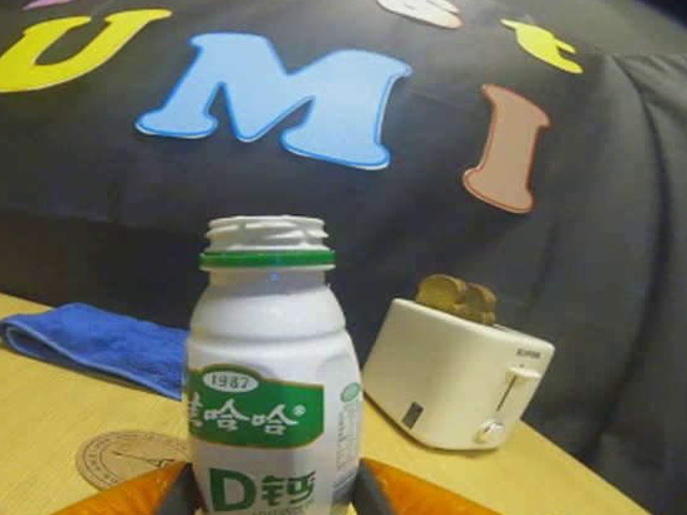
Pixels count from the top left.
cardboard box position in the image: Not in frame.
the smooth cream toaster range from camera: 33.8 centimetres.
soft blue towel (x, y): (91,343)
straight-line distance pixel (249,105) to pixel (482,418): 52.8 centimetres.
